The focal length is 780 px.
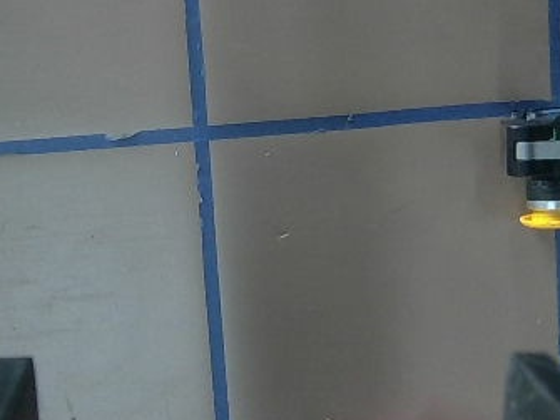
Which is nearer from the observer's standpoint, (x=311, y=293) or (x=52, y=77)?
(x=52, y=77)

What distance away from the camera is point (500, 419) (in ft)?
1.842

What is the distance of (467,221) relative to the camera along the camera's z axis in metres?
0.540

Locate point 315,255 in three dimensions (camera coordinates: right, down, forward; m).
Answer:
(0.023, 0.030, 0.534)

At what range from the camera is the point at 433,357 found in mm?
551

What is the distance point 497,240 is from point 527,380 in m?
0.418

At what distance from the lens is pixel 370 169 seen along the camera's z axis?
529mm

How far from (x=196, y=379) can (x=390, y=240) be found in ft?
0.534

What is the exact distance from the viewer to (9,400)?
0.125 metres

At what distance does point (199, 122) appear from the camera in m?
0.515

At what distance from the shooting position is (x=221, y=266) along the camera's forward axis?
1.738ft

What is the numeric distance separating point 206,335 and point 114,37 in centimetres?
20.9

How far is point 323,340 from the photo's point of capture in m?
0.543

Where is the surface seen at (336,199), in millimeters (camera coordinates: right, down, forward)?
(38, -7, 530)

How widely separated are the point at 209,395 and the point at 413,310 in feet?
0.497

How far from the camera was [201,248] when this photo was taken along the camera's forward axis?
1.728 feet

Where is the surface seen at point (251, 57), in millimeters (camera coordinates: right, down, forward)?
(-19, -100, 511)

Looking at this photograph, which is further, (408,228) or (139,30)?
(408,228)

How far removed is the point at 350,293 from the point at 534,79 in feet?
0.614

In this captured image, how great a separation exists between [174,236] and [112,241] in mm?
42
